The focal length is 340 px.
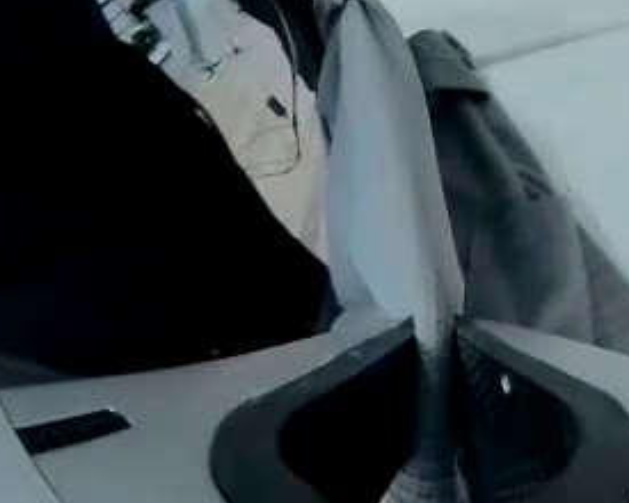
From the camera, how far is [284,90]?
2.047 meters

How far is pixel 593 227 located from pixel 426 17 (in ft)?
1.517

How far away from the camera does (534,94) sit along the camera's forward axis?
0.981 feet

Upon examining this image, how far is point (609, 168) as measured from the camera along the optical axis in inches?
8.84

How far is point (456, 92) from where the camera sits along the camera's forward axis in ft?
0.951

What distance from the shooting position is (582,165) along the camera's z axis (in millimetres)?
241

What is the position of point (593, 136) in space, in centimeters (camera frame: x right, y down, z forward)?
(26.1, -10.0, 24.3)

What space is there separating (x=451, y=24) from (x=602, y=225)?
402 mm

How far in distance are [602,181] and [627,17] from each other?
0.968ft

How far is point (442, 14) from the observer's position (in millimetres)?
451

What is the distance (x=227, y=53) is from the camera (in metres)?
2.956

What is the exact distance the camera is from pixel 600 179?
227mm

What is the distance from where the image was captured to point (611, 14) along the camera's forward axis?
272 mm

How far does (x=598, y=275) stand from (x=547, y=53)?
0.299 meters

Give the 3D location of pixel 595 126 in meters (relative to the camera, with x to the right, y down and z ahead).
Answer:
(0.268, -0.111, 0.244)

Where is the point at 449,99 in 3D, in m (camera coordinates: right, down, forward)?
(0.126, -0.146, 0.294)
